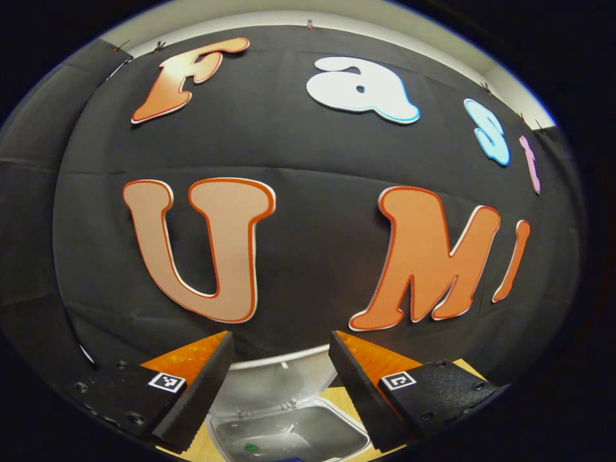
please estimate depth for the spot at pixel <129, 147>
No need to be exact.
31 cm
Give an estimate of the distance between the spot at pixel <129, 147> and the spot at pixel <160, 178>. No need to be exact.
16 cm
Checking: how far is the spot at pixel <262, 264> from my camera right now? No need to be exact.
36 cm
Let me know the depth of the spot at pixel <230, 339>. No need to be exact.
13 cm
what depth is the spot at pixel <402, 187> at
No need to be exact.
35 cm
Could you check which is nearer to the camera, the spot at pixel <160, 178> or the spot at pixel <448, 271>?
the spot at pixel <160, 178>
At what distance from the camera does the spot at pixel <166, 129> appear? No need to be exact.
32 cm
